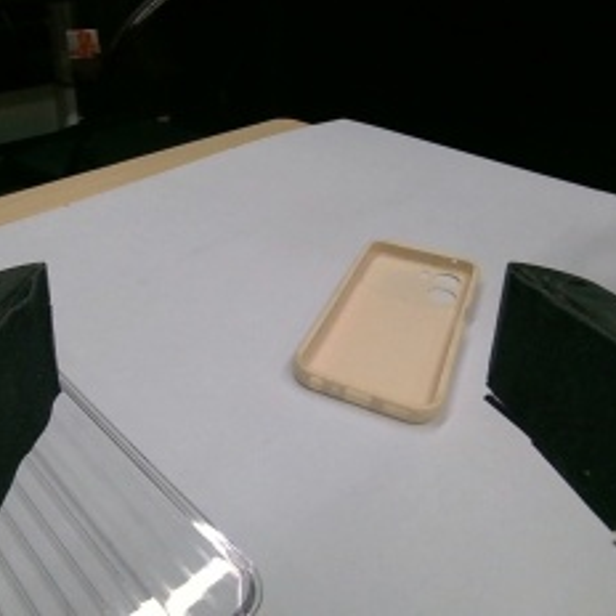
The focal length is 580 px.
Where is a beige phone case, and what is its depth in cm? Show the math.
Position in the image: (378, 351)
Edge pixels: (325, 309), (458, 347)
Span in the image = sqrt((458 - 325)**2 + (347 - 309)**2) = 138 px
Actual span ~ 8.1 cm
Distance from the camera = focal length * actual span / span in the image = 580 * 8.1 / 138 = 34.0 cm
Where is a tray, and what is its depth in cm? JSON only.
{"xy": [104, 545], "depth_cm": 23.1}
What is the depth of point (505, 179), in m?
0.575
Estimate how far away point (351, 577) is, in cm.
22.4
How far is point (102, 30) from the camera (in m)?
1.748
